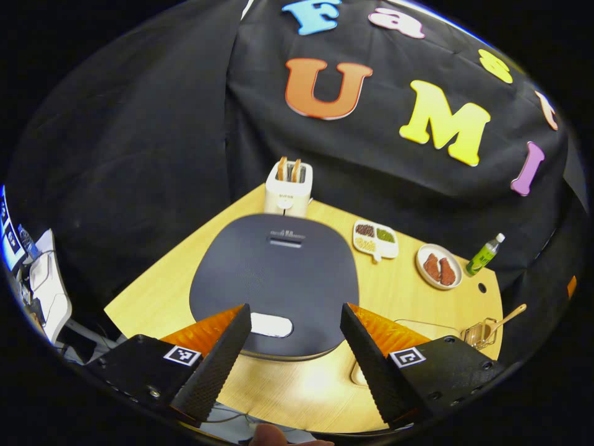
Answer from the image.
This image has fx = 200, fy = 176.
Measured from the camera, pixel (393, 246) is 53.9 centimetres away.
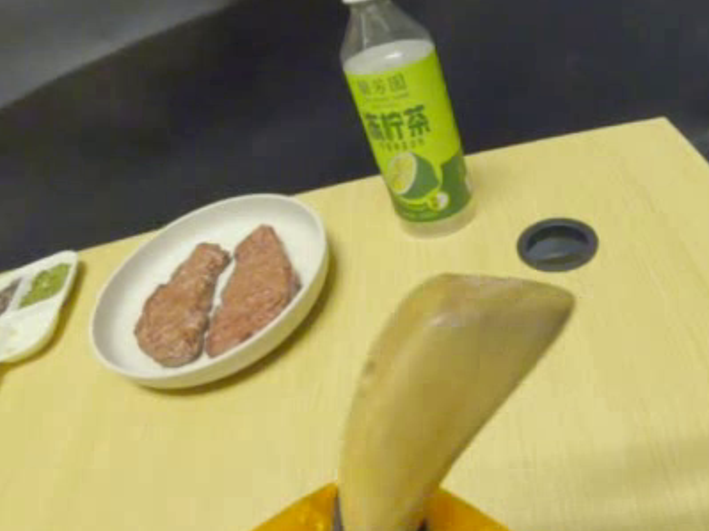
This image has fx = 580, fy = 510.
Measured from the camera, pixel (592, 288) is 31.7 centimetres away.
